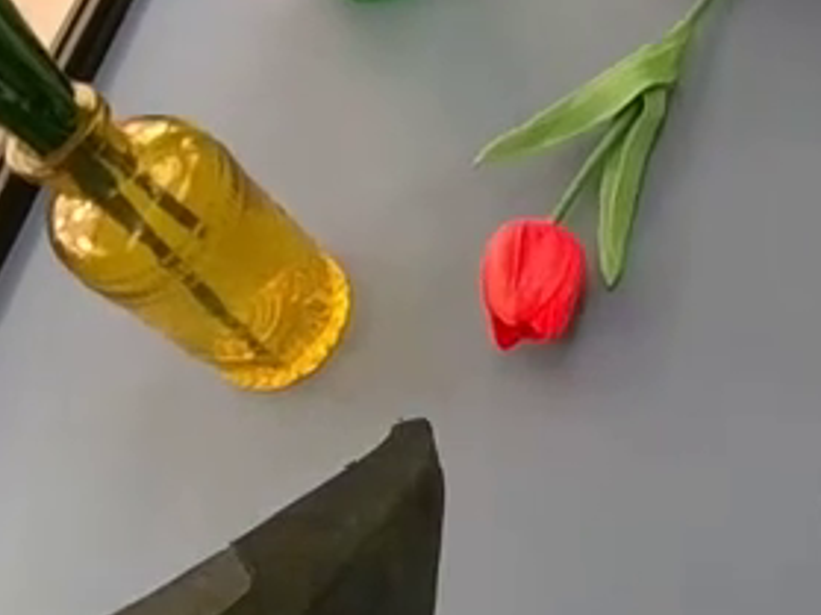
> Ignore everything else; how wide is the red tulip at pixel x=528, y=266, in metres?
~0.032 metres
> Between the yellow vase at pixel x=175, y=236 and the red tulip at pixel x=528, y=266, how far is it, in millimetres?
~113 millimetres
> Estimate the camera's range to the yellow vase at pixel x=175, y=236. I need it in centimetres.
~30.0 centimetres
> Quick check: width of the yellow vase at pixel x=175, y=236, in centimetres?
~5.7 centimetres
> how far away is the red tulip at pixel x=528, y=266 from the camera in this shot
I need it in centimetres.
~31.7 centimetres
